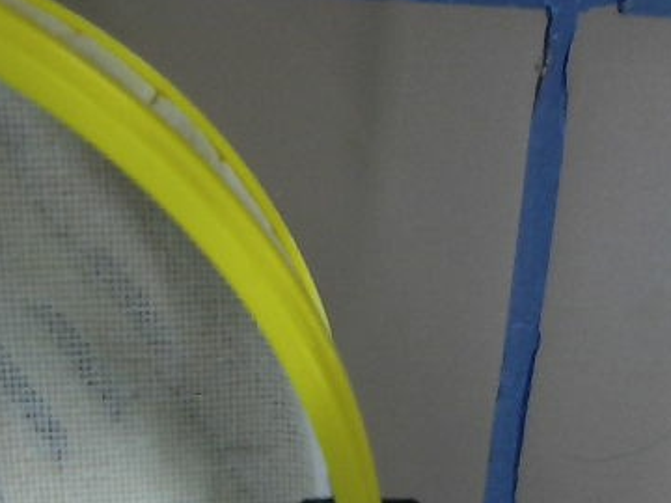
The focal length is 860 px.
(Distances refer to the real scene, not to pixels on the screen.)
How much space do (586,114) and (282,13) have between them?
8.9cm

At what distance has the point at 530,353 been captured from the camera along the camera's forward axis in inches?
10.35

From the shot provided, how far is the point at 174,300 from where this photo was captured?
154 millimetres

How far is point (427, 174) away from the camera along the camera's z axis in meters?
0.248

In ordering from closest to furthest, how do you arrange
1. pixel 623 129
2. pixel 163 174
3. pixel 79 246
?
pixel 163 174 → pixel 79 246 → pixel 623 129

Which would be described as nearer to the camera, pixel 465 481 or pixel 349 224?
pixel 349 224

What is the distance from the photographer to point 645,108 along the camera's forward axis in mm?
243

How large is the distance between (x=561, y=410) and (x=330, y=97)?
0.119m

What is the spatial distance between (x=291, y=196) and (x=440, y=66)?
2.20 inches

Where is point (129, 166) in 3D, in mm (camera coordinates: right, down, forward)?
(-27, -11, 110)

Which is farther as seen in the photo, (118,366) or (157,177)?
(118,366)

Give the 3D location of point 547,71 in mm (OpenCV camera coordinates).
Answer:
(59, -50, 240)

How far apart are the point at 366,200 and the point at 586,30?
0.076m

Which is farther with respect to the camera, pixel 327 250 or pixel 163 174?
pixel 327 250

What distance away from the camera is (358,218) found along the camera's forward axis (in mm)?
251

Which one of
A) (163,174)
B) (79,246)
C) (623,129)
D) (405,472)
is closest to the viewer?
(163,174)

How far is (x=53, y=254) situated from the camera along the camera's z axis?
153 millimetres

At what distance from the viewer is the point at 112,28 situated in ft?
0.779

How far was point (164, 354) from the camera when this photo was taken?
0.159 metres

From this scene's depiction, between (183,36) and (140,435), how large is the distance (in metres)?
0.120

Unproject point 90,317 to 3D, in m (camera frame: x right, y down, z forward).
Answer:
(-0.045, 0.012, 0.158)

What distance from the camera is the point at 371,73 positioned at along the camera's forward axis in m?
0.240
